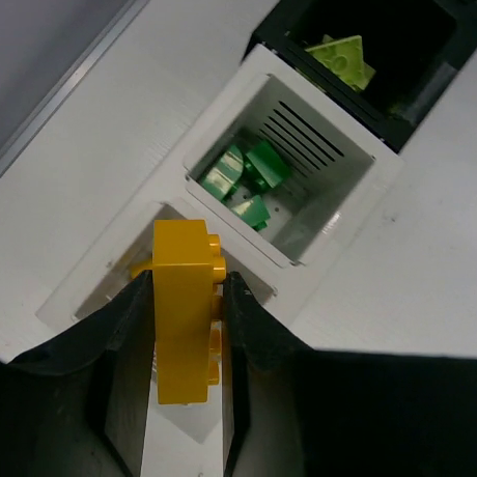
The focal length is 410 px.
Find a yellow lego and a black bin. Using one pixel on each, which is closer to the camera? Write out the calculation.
Yellow lego: at (187, 264), depth ≈ 12.8 cm
Black bin: at (422, 28), depth ≈ 24.8 cm
Comparison: 12.8 < 24.8
Answer: yellow lego
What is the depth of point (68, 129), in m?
0.340
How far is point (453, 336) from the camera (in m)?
0.349
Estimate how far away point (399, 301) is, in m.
0.348
